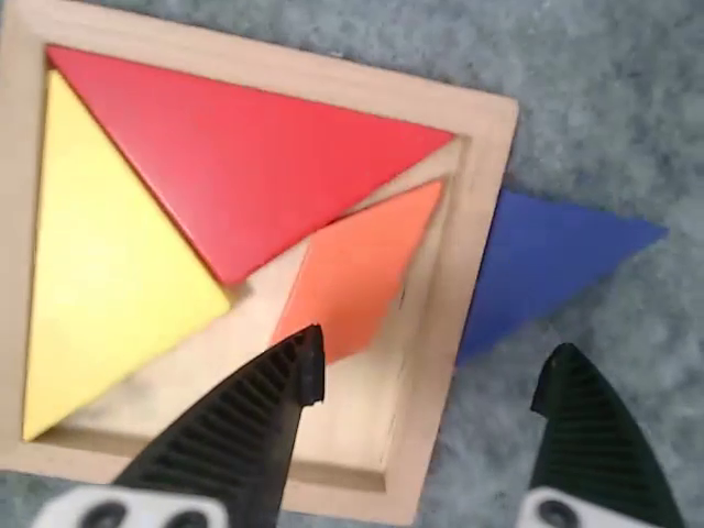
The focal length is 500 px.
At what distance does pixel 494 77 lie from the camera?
13.3 centimetres

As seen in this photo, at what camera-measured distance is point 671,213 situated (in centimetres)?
14.4

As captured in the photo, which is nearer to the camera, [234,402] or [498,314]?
[234,402]

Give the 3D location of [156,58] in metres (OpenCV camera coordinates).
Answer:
(-0.045, -0.047, 0.119)

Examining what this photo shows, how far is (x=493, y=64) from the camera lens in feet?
0.434

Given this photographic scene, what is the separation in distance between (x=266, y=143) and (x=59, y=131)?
0.174 ft

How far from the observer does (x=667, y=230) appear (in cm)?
13.7

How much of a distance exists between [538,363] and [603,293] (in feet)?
0.092

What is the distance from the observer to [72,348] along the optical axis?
13.8 cm

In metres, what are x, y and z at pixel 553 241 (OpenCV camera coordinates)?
(0.056, -0.004, 0.134)

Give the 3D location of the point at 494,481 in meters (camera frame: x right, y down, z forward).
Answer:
(0.047, 0.071, 0.160)

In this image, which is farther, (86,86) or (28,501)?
(28,501)

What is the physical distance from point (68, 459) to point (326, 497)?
0.074 meters

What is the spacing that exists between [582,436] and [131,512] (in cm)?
7.6

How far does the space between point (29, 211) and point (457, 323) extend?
0.116 m

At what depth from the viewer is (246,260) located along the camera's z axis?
0.427 feet

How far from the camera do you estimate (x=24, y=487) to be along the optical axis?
0.495 feet

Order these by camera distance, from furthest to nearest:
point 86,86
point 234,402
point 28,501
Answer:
1. point 28,501
2. point 86,86
3. point 234,402

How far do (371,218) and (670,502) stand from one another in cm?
8.5

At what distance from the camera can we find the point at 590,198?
14.2 centimetres

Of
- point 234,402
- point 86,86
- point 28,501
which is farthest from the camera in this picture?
point 28,501

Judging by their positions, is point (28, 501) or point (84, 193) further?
point (28, 501)

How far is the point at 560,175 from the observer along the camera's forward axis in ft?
0.459
